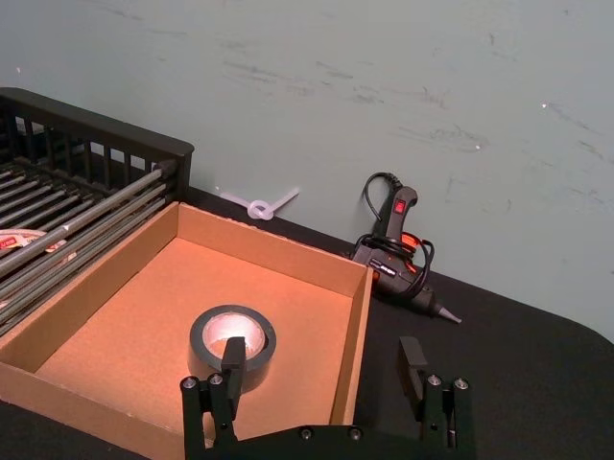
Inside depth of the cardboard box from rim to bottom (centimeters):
3.8
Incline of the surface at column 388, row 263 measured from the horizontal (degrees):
39
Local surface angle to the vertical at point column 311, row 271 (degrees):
3
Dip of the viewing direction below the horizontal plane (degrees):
31
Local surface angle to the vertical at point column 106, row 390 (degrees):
89
